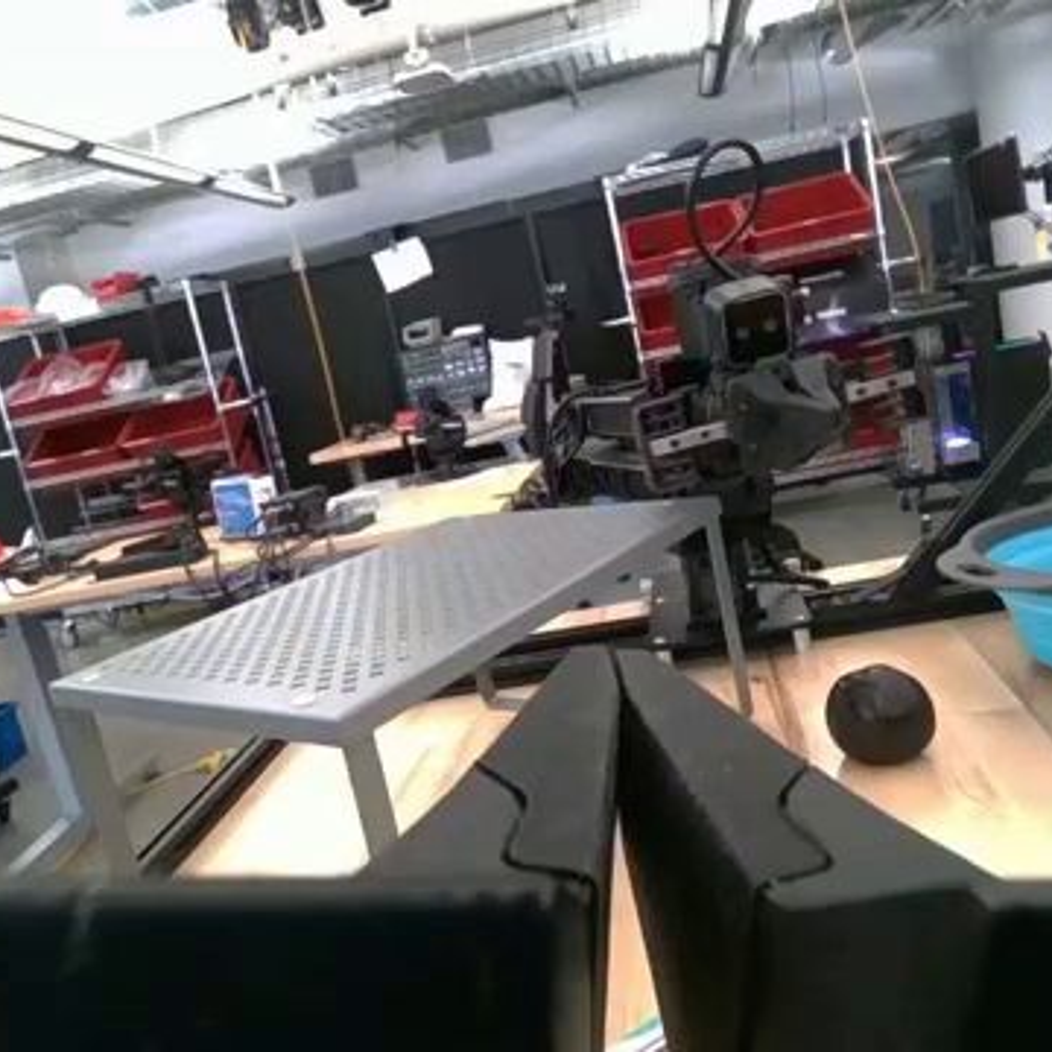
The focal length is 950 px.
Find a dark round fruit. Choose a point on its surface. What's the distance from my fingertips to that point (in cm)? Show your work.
Where the fingertips would meet: pixel (618, 700), depth ~ 11.0 cm
Dark round fruit: pixel (883, 720), depth ~ 52.2 cm
Ahead = object depth - fingertip depth = 52.2 - 11.0 = 41.2 cm
Right of the fingertips ~ 18.5 cm
Down from the fingertips ~ 8.4 cm
Total distance = sqrt(ahead**2 + right**2 + down**2) = sqrt(41.2**2 + 18.5**2 + 8.4**2) = 45.9 cm
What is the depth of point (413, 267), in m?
4.765
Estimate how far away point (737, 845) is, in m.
0.064
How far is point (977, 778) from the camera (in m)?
0.500
